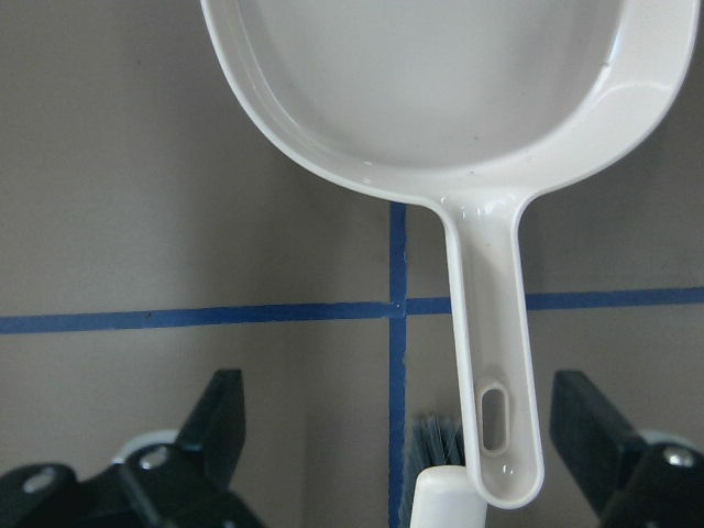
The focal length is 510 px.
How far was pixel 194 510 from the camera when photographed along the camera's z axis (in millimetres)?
84

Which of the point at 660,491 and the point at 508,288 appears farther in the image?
the point at 508,288

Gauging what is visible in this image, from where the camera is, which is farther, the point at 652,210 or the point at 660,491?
the point at 652,210

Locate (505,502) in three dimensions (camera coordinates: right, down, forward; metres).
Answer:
(0.059, 0.094, 0.200)

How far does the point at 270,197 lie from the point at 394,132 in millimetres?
75

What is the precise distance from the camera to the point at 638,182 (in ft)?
0.951

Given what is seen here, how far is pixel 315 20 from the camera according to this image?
0.855 feet

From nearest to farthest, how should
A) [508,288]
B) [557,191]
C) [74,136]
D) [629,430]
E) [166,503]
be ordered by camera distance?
[166,503], [629,430], [508,288], [74,136], [557,191]

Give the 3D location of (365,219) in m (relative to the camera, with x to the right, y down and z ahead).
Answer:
(0.005, -0.024, 0.277)

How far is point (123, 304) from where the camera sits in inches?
10.74

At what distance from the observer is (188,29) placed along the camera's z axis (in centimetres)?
25.5

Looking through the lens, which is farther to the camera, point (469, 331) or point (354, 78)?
point (354, 78)

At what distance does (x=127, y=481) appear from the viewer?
92 millimetres

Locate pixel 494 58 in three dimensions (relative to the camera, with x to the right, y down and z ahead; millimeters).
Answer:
(74, -109, 273)

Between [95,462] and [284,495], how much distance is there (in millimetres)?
107

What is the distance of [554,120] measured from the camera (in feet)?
0.910

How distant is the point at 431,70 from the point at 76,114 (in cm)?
18.4

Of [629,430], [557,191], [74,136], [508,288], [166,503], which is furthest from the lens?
[557,191]

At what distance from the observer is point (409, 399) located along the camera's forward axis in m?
0.293

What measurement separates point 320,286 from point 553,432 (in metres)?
0.163

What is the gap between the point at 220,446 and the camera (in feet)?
0.379

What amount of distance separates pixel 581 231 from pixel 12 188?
1.005 ft

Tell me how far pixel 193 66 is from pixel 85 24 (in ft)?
0.181
